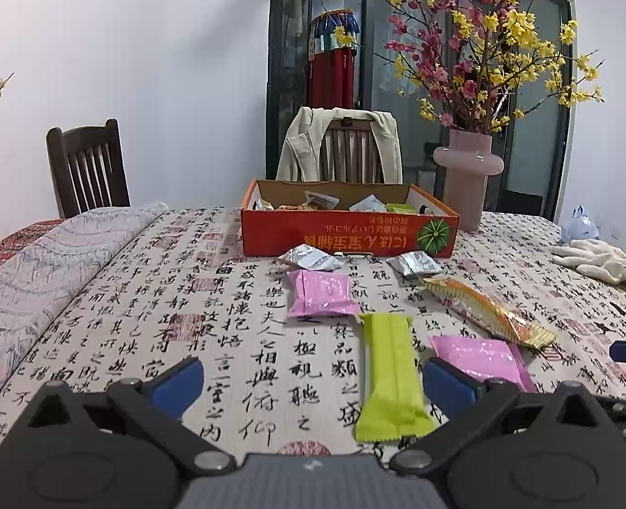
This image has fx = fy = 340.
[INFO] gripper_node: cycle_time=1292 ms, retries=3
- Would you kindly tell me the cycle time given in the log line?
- 1292 ms
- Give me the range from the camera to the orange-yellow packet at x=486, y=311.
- Estimated at 322 mm.
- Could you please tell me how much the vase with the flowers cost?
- Can't tell from the photo.
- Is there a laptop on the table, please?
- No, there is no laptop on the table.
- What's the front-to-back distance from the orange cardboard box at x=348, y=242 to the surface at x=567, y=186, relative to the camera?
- Roughly 1686 mm farther from the camera.
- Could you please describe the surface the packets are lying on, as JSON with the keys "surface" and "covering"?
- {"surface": "table", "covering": "pale cloth printed with dark Chinese characters"}
